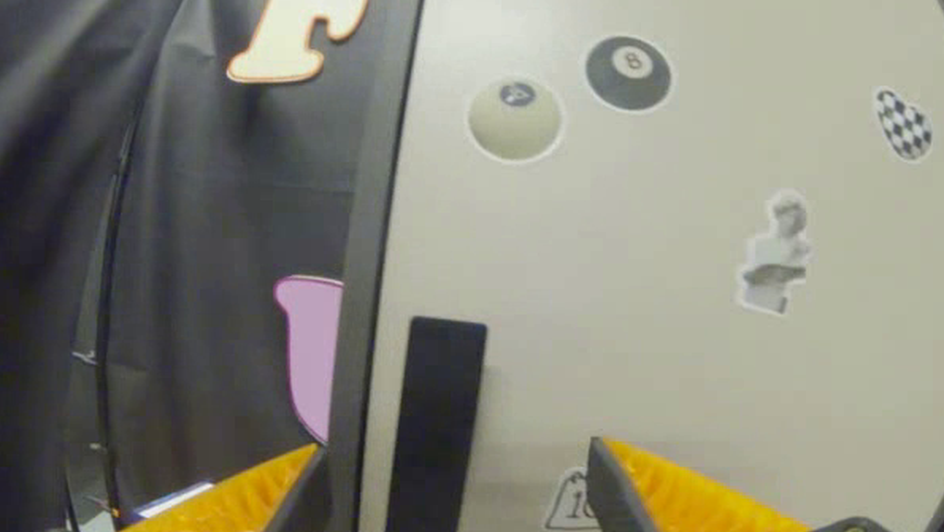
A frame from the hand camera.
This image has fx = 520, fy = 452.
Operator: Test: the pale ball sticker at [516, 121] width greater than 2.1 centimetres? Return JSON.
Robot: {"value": true}
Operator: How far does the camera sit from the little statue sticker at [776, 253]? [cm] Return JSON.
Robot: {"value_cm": 19.9}
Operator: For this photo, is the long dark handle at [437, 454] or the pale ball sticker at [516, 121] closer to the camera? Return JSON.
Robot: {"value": "long dark handle"}
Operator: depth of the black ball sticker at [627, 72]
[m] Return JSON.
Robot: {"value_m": 0.216}
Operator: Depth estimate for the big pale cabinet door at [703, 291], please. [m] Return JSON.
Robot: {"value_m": 0.201}
